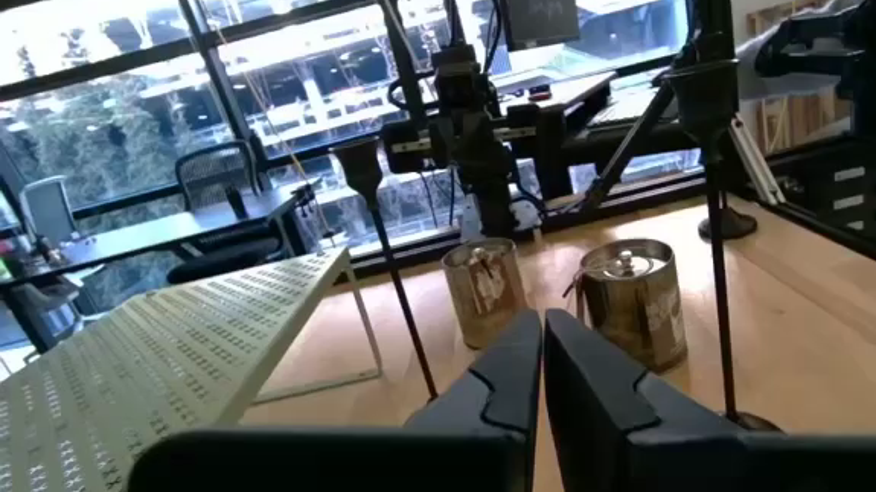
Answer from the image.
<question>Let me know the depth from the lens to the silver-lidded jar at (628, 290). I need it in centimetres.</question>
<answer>approximately 37.0 centimetres</answer>
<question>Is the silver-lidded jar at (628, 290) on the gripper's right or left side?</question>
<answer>right</answer>
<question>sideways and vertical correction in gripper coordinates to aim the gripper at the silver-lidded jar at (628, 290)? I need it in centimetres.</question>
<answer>right: 9.1 centimetres and down: 10.3 centimetres</answer>
